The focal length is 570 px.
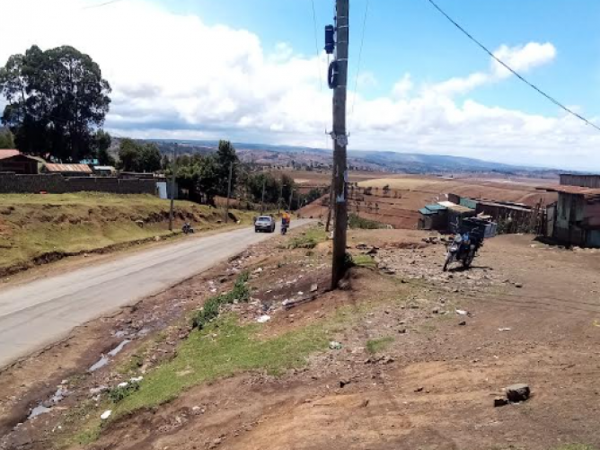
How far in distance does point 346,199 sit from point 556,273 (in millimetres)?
6299

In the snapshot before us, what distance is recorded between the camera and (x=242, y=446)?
6.95 metres

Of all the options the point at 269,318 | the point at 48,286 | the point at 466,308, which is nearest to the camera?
the point at 466,308

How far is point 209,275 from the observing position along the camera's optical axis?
26743 mm

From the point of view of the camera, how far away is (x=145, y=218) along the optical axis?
45540 mm

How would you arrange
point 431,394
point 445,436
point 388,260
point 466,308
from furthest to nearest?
point 388,260 > point 466,308 > point 431,394 > point 445,436

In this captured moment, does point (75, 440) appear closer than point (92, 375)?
Yes

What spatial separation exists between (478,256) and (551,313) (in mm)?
8391

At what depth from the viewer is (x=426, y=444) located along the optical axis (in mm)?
5840

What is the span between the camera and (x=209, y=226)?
57.2 meters

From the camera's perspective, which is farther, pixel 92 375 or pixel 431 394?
pixel 92 375

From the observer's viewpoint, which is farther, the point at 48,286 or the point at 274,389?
the point at 48,286

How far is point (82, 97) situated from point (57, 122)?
455 cm

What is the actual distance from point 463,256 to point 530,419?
10.5 meters

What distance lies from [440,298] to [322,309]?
106 inches

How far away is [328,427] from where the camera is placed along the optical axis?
674 cm

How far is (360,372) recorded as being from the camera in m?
8.91

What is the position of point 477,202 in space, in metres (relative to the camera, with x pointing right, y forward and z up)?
(11.09, 35.67, 1.40)

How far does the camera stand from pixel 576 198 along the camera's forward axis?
75.1ft

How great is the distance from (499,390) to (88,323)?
44.5ft

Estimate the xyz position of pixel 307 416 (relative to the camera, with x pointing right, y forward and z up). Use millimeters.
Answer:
(97, 7251, -2451)

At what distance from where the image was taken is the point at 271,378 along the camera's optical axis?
373 inches

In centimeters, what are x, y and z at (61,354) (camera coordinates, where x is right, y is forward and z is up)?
(-607, 1426, -330)
